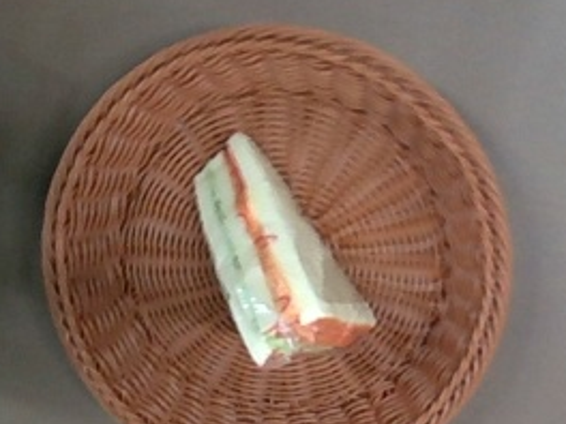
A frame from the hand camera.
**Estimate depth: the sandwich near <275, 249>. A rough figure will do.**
approx. 47 centimetres

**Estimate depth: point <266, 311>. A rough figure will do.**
approx. 45 centimetres

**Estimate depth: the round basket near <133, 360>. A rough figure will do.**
approx. 57 centimetres

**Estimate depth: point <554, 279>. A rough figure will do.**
approx. 55 centimetres

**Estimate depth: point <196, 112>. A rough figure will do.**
approx. 55 centimetres

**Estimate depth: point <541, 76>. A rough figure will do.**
approx. 53 centimetres

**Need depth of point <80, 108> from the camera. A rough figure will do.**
approx. 58 centimetres

